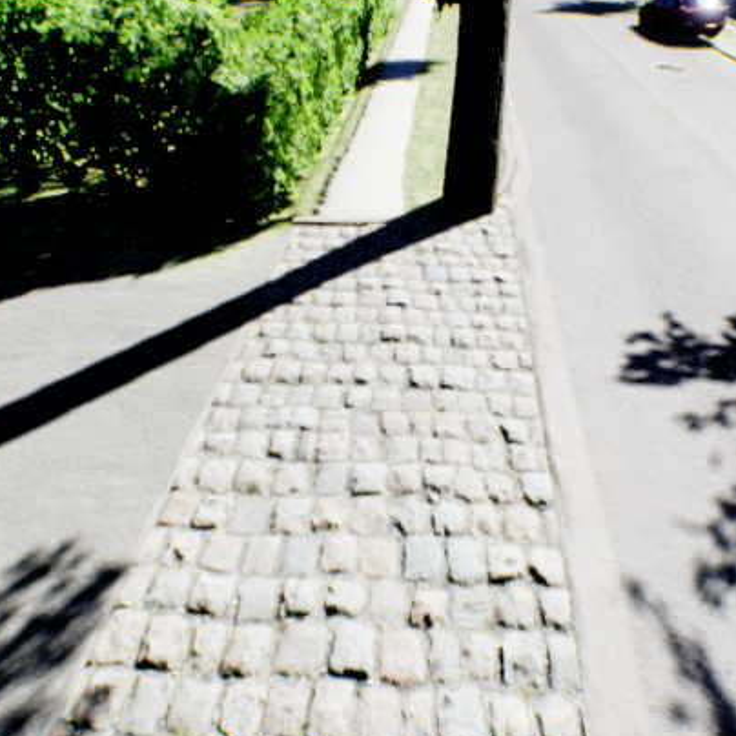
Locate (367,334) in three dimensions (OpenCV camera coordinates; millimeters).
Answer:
(15, -402, 6624)

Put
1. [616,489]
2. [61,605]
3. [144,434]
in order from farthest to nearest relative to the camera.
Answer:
1. [144,434]
2. [616,489]
3. [61,605]

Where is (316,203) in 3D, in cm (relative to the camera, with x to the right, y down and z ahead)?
(-80, -267, 933)

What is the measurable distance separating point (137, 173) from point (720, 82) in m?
17.3

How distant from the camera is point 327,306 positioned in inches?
280

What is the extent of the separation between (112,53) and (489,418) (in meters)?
6.02

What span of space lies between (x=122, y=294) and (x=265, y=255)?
1867 mm

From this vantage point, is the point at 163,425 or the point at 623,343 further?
the point at 623,343

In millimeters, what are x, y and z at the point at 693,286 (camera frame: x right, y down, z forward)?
(4373, -1100, 7425)

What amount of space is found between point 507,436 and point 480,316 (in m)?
1.99

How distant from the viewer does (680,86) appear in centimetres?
1600

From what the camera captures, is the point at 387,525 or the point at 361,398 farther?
the point at 361,398

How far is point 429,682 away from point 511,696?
1.69ft

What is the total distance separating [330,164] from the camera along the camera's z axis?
10.6 metres

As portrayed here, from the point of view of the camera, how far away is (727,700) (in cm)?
362

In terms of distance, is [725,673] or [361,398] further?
[361,398]

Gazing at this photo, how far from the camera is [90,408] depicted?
19.2 feet

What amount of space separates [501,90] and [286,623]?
7388mm

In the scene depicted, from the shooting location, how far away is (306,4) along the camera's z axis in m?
12.5

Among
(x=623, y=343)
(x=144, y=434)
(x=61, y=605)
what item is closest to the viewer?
(x=61, y=605)

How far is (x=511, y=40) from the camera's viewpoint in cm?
2112

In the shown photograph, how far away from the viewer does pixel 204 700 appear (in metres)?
3.77

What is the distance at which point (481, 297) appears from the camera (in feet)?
23.7
